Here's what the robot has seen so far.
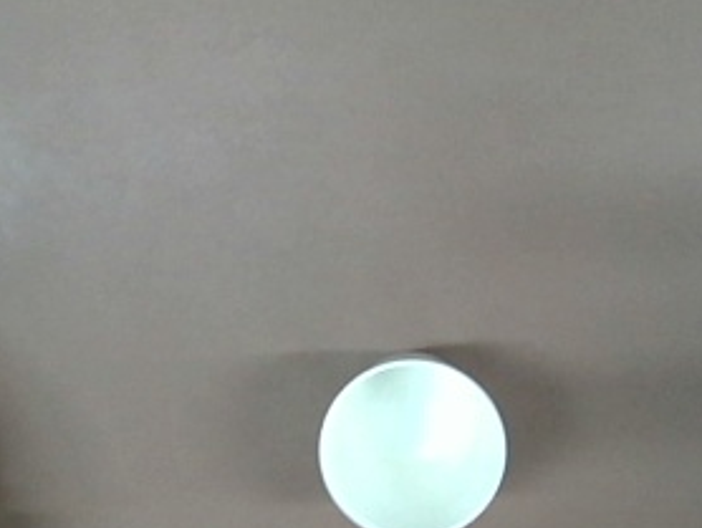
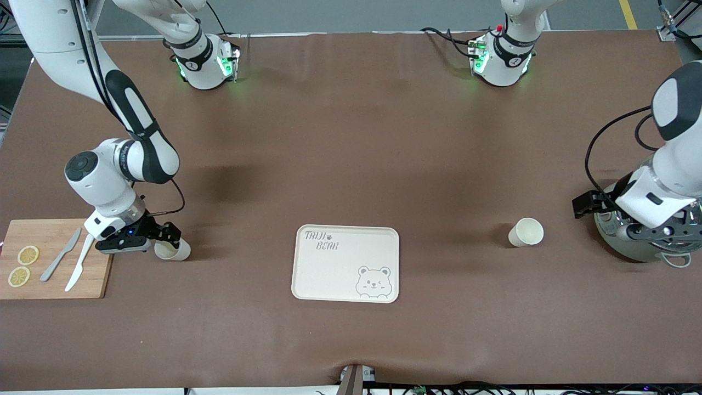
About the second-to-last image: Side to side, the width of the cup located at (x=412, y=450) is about 78mm.
